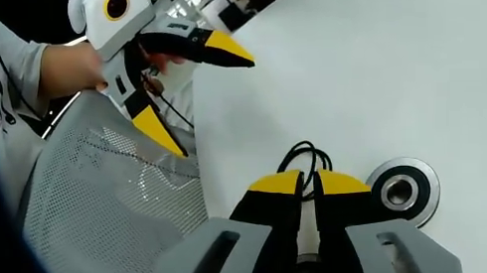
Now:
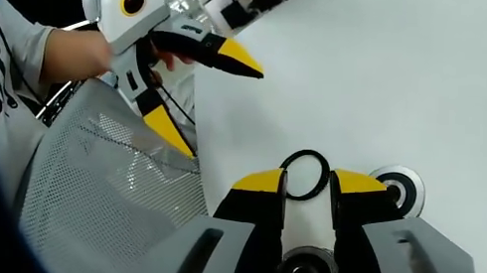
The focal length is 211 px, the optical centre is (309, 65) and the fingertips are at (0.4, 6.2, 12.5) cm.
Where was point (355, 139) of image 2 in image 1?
[358, 131]
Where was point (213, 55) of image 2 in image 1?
[201, 49]
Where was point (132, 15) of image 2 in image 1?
[117, 19]
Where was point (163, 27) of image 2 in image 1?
[150, 28]
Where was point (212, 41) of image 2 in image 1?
[198, 35]
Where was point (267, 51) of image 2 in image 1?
[262, 44]
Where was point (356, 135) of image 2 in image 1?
[359, 127]
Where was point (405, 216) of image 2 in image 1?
[419, 215]
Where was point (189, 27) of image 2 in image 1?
[175, 25]
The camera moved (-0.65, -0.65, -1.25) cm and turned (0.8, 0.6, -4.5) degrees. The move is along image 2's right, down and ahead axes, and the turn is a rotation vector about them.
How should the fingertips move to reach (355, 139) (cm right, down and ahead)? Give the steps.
Match in image 1: (358, 131)
Lens distortion: small
Without the rotation = (358, 131) rotated by (-0.8, -0.6, 4.5) degrees = (350, 138)
Shift in x = 350 - 355 = -5 px, too small to triangulate
Depth by eye ~ 16.1 cm
Right of the camera ~ 3.7 cm
Down from the camera ~ 6.0 cm
From the fingertips = (right, down, depth) - fingertips = (3.7, 6.0, 16.1) - (0.4, 6.2, 12.5) = (3.3, -0.2, 3.6) cm
Between the fingers? no
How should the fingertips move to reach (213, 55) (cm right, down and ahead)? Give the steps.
Match in image 1: (201, 49)
Lens distortion: too large to triangulate
Depth by eye ~ 18.0 cm
Right of the camera ~ -8.9 cm
Down from the camera ~ -0.9 cm
From the fingertips = (right, down, depth) - fingertips = (-8.9, -0.9, 18.0) - (0.4, 6.2, 12.5) = (-9.3, -7.1, 5.5) cm
Between the fingers? no
